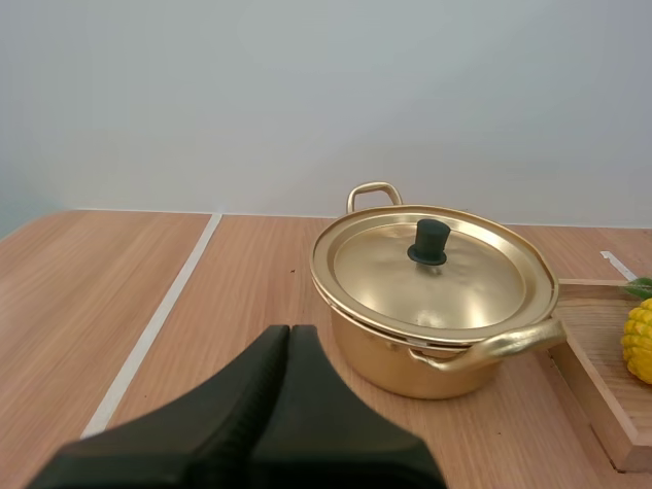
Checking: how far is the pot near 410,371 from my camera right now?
Approx. 24.7 centimetres
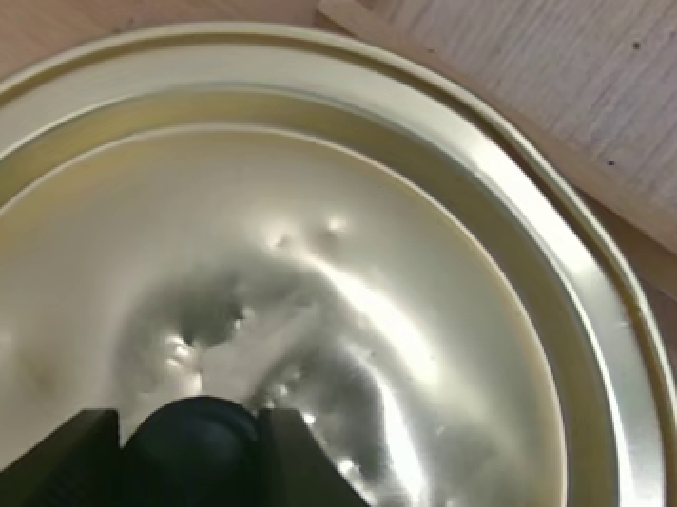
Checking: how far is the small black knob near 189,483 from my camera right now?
Approx. 11.7 centimetres
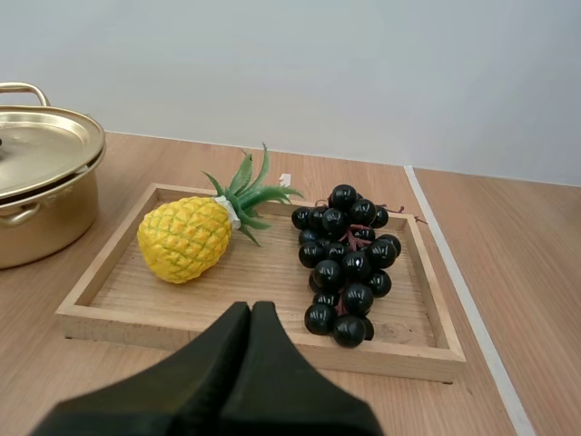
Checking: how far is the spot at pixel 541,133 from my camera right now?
Approx. 45.4 centimetres
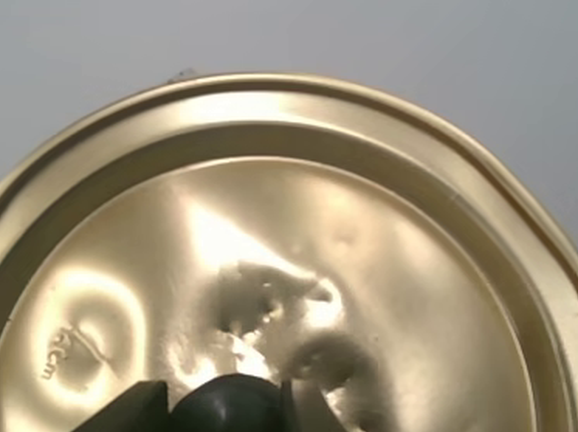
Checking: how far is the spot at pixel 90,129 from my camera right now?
Approx. 14.6 centimetres
